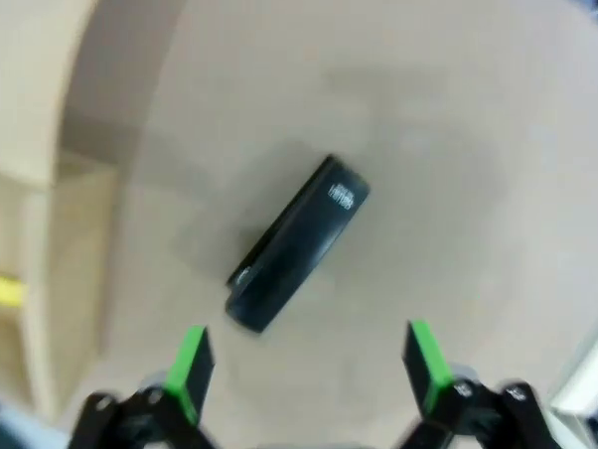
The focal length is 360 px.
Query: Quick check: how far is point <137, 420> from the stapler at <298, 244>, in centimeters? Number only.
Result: 13.8
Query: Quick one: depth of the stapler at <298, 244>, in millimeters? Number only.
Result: 208
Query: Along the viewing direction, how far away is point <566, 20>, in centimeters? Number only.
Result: 20.3
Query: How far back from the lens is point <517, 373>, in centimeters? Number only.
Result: 30.0
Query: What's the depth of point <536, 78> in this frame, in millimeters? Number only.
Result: 220
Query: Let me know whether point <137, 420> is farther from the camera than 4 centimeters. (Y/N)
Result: Y.
